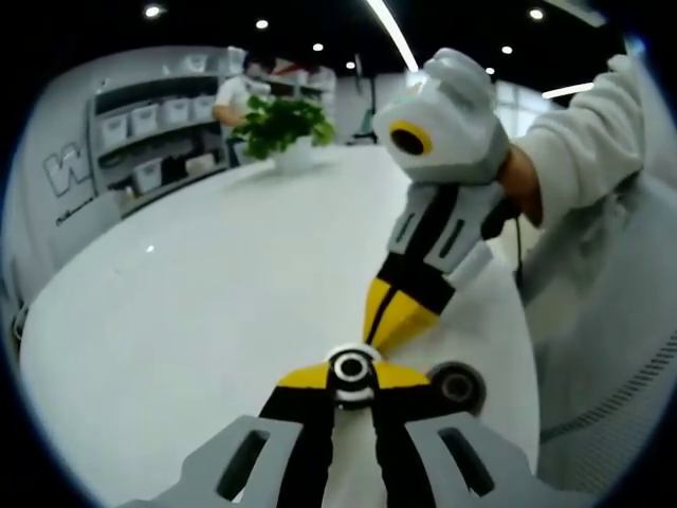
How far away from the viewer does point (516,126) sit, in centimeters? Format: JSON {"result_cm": 313.1}
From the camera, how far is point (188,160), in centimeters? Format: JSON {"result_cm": 172.7}
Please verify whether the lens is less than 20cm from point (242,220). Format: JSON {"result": false}
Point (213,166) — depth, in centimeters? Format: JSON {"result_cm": 199.8}
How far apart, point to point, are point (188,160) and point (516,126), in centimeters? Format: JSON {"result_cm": 576.2}
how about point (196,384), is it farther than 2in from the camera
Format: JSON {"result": true}
